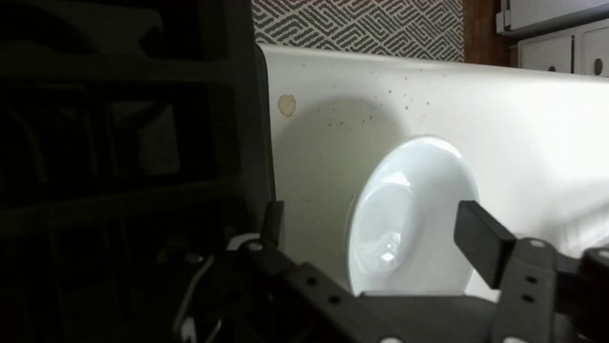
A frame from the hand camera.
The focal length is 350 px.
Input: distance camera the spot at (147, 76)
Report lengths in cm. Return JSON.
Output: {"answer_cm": 13.9}
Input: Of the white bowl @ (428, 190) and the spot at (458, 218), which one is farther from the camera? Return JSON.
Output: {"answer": "white bowl @ (428, 190)"}
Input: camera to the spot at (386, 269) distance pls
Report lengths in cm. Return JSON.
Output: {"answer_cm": 25.4}
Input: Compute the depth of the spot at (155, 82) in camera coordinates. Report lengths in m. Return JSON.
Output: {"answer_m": 0.143}
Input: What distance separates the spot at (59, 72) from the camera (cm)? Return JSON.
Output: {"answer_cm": 12.3}
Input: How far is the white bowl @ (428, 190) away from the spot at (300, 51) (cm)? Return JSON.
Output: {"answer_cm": 13.5}
